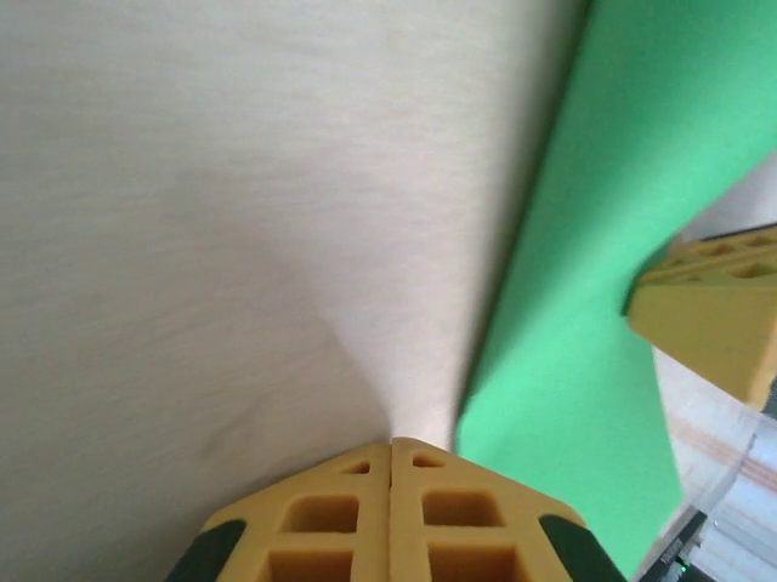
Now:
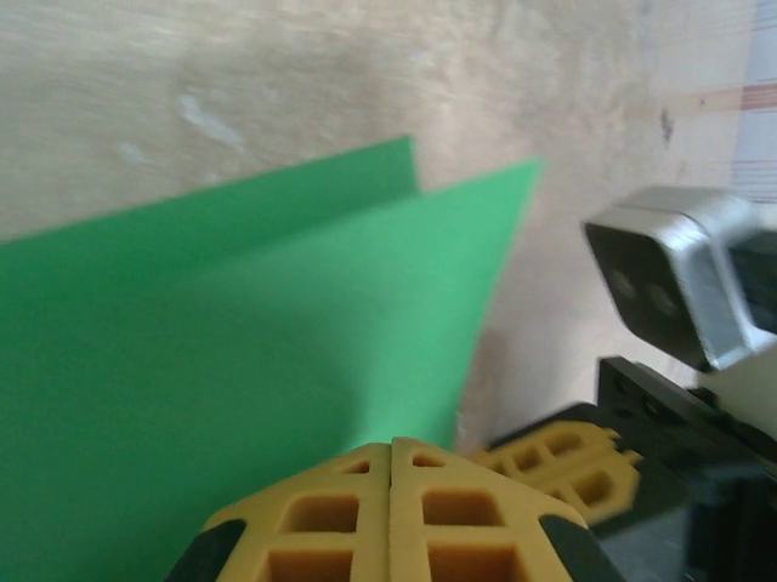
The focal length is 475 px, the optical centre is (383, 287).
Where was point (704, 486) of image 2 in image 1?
out of view
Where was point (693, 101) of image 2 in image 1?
out of view
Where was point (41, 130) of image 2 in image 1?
out of view
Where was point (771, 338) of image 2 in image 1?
out of view
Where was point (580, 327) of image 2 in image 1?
[770, 197]
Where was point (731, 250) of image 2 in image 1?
moved
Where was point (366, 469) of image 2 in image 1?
on the gripper
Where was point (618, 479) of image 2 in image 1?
out of view
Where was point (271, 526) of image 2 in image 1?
on the gripper
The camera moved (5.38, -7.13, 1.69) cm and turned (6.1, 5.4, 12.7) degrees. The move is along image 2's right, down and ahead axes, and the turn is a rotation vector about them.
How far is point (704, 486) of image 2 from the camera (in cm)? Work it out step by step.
Match in image 1: out of view, so can't triangulate
Depth by eye ≈ 10.9 cm
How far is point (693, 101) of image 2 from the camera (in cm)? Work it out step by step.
Match in image 1: out of view, so can't triangulate
Depth by eye ≈ 32.9 cm
